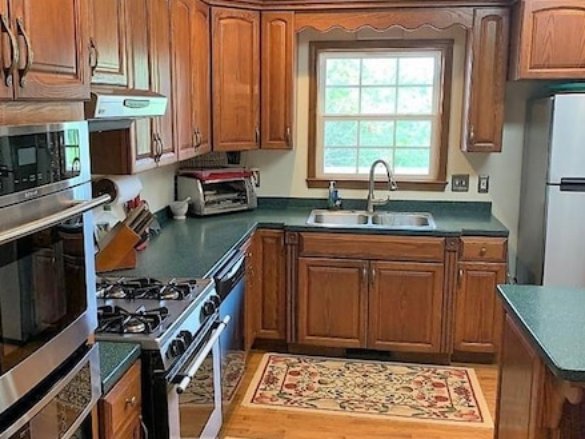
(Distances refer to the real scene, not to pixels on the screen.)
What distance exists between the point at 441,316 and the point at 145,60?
2.33 meters

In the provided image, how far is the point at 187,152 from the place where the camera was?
359 centimetres

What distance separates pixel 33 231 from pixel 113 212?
2.07 metres

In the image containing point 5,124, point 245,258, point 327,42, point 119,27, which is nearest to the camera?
point 5,124

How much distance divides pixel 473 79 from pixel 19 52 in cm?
331

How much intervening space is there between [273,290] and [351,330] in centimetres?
55

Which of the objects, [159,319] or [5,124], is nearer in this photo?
[5,124]

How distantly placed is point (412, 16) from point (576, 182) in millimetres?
1400

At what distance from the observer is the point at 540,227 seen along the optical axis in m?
3.95

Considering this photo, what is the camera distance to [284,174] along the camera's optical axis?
4626 mm

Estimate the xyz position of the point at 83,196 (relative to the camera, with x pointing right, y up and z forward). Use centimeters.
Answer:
(-50, 5, 152)

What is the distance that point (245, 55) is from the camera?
13.5 ft

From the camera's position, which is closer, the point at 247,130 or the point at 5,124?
the point at 5,124

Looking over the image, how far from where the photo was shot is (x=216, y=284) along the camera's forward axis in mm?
2915

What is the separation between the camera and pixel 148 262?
301 centimetres

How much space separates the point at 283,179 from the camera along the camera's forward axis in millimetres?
4633

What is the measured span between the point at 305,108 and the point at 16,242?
3.45 meters

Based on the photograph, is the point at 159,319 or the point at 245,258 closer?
the point at 159,319

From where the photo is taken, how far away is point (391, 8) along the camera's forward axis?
4.06 m

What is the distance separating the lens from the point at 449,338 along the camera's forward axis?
4.00m

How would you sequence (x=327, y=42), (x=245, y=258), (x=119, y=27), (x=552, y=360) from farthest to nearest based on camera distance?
(x=327, y=42) → (x=245, y=258) → (x=119, y=27) → (x=552, y=360)

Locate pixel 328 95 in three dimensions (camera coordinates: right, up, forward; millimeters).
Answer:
(250, 867, 4537)

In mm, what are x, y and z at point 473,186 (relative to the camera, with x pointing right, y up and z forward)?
(1230, 226, 4429)
